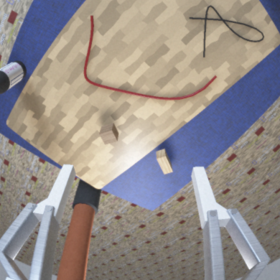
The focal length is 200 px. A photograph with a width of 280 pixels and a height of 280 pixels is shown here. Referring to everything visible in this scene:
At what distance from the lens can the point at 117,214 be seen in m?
1.742

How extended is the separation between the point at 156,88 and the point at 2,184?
1.864m

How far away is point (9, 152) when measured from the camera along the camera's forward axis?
135.0 centimetres

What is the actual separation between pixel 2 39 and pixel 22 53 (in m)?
0.800

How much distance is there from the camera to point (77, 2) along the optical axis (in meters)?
0.312

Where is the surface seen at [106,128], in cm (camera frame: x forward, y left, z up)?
(45.8, 7.6, 2.5)

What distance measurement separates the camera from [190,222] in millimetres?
1837

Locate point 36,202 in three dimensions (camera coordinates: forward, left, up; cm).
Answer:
(171.5, 97.5, -61.1)

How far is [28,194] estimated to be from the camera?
5.417 feet

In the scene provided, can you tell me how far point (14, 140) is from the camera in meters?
0.512

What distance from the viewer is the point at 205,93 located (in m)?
0.423

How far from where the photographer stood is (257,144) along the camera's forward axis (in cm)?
126.7

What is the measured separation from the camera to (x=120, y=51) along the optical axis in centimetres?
37.2

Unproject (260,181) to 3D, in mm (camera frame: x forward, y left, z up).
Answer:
(1500, -1011, -367)
